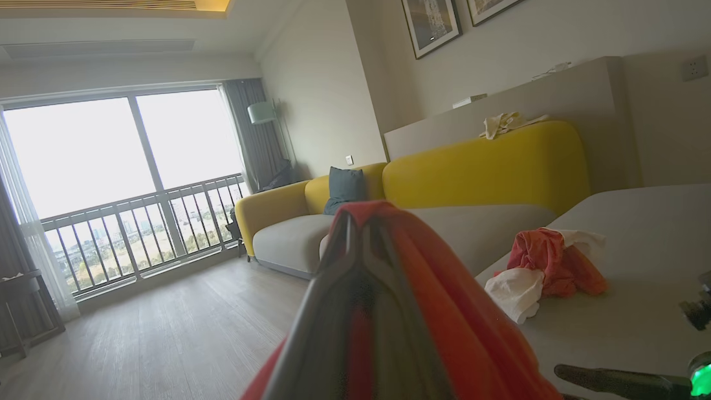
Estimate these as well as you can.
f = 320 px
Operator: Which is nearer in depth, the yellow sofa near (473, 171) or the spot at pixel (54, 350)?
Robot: The yellow sofa near (473, 171)
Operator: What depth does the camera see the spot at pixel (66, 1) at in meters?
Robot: 2.20 meters
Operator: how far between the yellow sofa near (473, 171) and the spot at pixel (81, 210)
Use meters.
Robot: 3.49 meters
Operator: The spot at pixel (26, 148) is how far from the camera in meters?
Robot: 2.79 meters
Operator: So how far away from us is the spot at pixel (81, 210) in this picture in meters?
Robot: 3.01 meters
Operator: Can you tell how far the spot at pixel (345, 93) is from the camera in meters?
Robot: 2.66 meters
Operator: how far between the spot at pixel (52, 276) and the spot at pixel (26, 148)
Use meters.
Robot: 1.17 meters
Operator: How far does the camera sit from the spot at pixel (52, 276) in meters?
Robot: 2.73 meters
